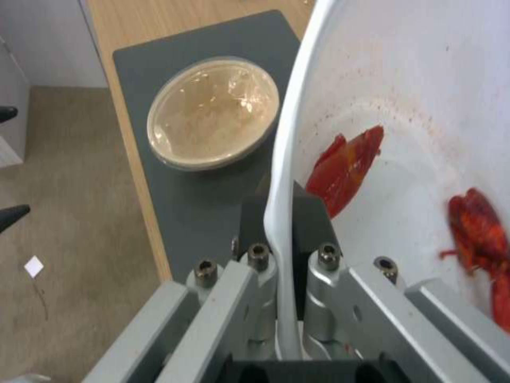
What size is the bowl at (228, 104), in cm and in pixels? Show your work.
Actual span ≈ 21.4 cm
Edge pixels: (149, 144), (274, 82)
Span in the image = √((274 − 149)² + (144 − 82)²) = 140 px
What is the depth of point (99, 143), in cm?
130.1
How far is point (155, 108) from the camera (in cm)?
38.7
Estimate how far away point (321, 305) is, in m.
0.093
